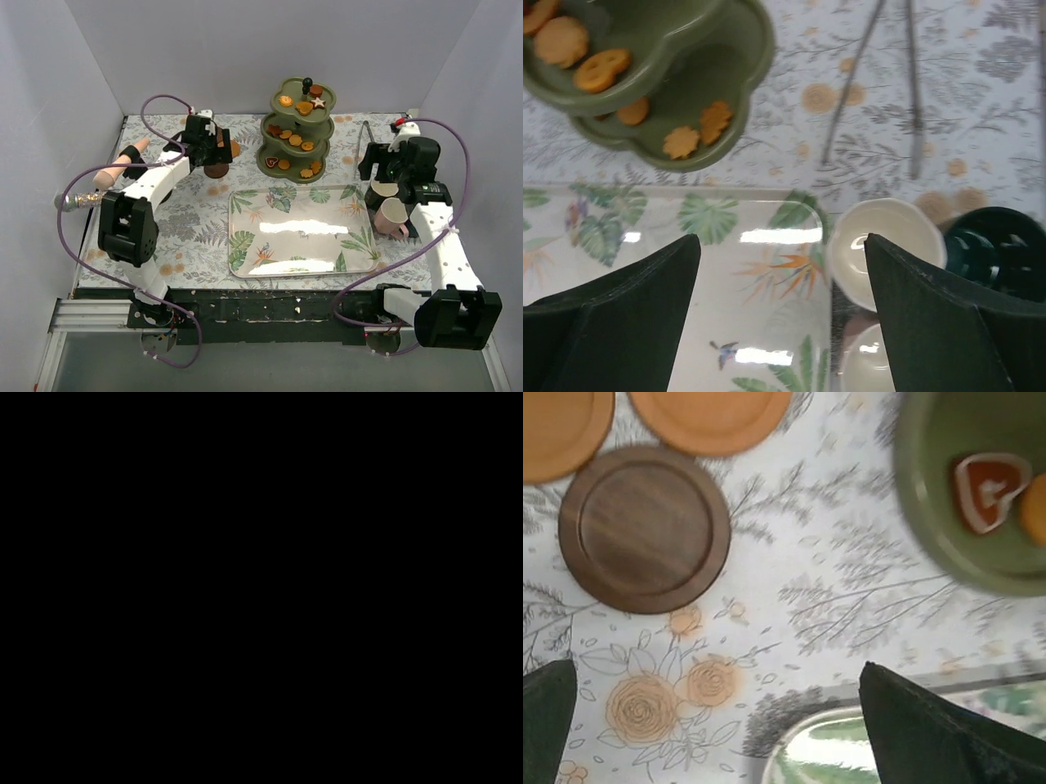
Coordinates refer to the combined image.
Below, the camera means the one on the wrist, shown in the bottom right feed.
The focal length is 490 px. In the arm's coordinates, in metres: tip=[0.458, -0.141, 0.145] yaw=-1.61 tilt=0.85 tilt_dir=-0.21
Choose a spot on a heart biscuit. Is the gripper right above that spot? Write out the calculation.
Heart biscuit: at (989, 490)
Going straight down, the gripper lands at: (679, 638)
Offset right in the picture ≈ 0.176 m
Offset up in the picture ≈ 0.085 m
Picture right, in the arm's axes = (cos(yaw), sin(yaw)) = (cos(-1.61), sin(-1.61)) = (-0.039, -0.999)
Picture up, in the arm's axes = (-sin(yaw), cos(yaw)) = (0.999, -0.039)
Move = offset right × picture right + offset up × picture up = 0.176 × (-0.039, -0.999) + 0.085 × (0.999, -0.039) = (0.078, -0.179) m
Target = tip + move = (0.458, -0.141) + (0.078, -0.179) = (0.536, -0.320) m
Length of the move = √(0.078² + (-0.179)²) = 0.195 m
Lined up (within 0.02 m)? 0.195 ≥ 0.02, so no
